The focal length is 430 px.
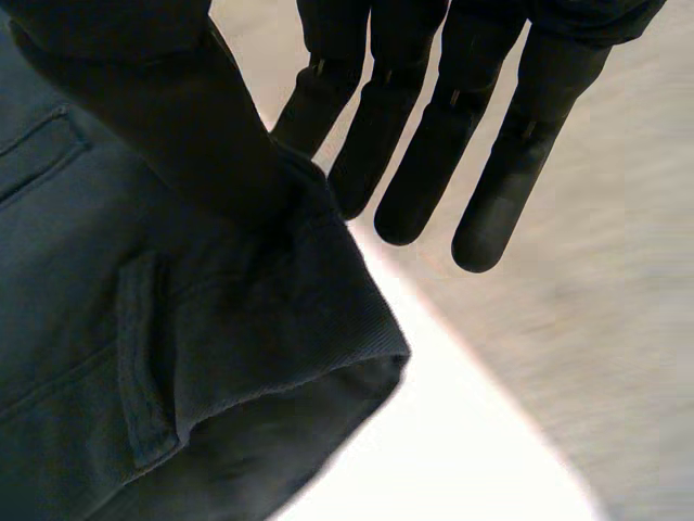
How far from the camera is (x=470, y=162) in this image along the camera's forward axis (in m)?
0.56
